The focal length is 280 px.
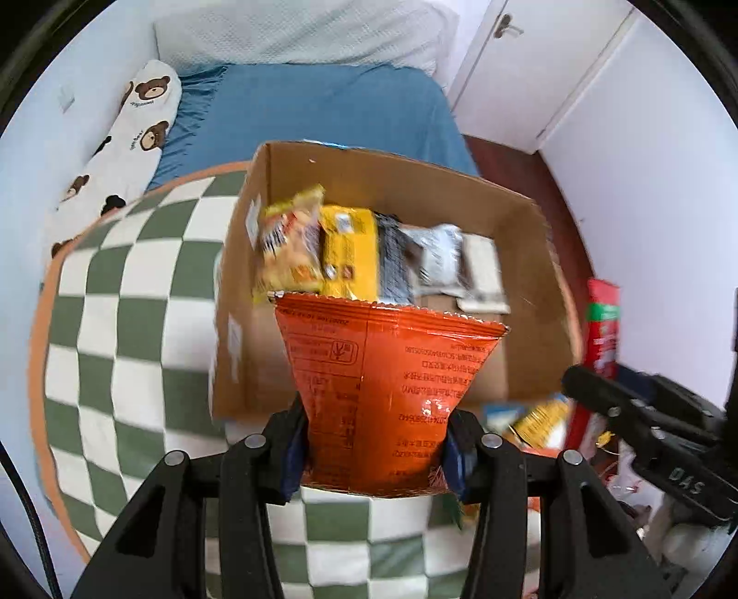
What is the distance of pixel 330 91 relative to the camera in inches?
35.60

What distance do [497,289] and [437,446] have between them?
0.977ft

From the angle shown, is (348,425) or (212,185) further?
(212,185)

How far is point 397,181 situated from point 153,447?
40.1 centimetres

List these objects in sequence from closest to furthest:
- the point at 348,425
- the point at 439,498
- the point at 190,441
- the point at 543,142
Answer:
1. the point at 348,425
2. the point at 190,441
3. the point at 439,498
4. the point at 543,142

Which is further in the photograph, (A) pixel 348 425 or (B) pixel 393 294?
(B) pixel 393 294

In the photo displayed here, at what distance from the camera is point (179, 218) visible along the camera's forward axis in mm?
286

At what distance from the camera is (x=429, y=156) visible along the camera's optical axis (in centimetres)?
85.3

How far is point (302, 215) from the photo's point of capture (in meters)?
0.273

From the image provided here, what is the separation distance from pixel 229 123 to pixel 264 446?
3.751 feet

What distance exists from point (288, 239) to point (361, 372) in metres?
0.206

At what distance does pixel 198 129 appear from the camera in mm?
757

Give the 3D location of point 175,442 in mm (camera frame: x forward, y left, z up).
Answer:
(226, 209, -140)

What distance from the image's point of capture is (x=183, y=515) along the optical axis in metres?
0.047

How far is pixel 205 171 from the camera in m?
0.356

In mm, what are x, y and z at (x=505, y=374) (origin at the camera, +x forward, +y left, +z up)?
(337, -178, -83)

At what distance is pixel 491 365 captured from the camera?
335 mm
